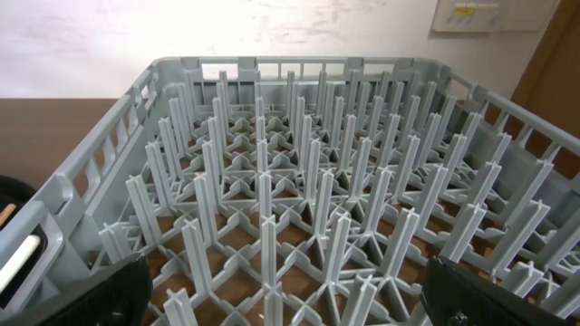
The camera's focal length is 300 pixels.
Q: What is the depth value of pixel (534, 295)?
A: 26.4 centimetres
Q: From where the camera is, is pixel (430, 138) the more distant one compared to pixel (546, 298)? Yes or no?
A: yes
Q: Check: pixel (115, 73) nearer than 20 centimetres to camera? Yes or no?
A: no
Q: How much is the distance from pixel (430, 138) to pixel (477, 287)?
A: 36.6 centimetres
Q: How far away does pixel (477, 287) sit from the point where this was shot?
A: 7.1 centimetres
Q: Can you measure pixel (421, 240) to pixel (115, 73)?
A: 60.2 centimetres
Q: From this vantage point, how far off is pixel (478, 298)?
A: 7.0 centimetres
